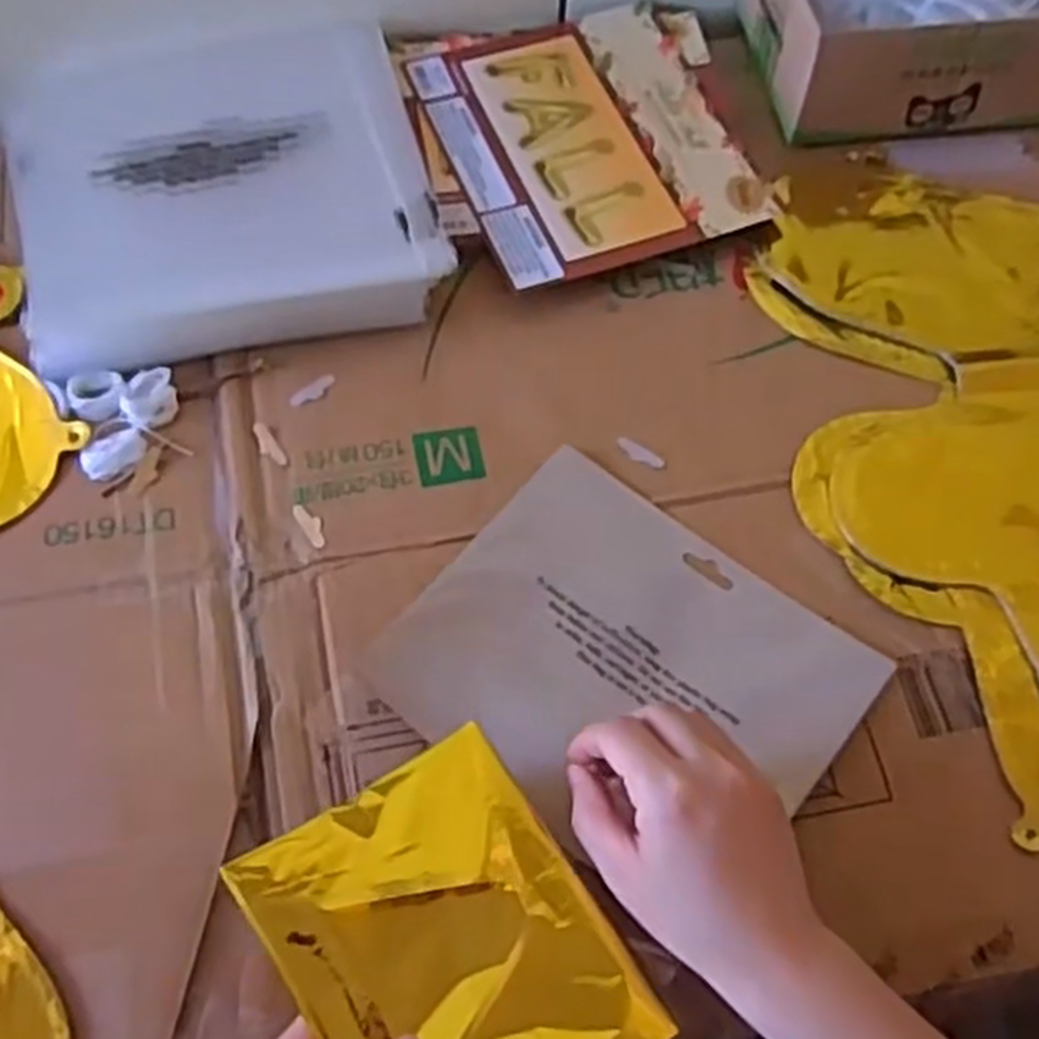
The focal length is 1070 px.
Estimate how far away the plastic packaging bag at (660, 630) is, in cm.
49.0
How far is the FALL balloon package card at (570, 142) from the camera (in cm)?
60.9
